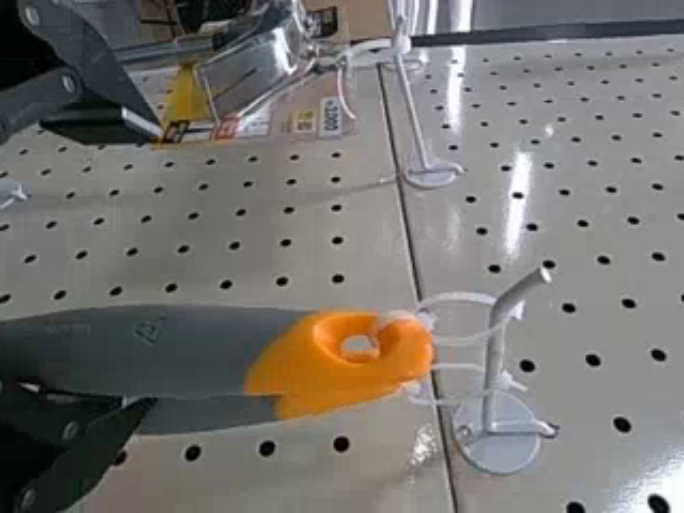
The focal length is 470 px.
camera range to the hook at (492,368) (centimeters): 13.2
camera range to the gray-and-orange paintbrushes at (167,347) (centimeters): 10.7
depth reading for the point at (674,90) (centimeters): 35.7
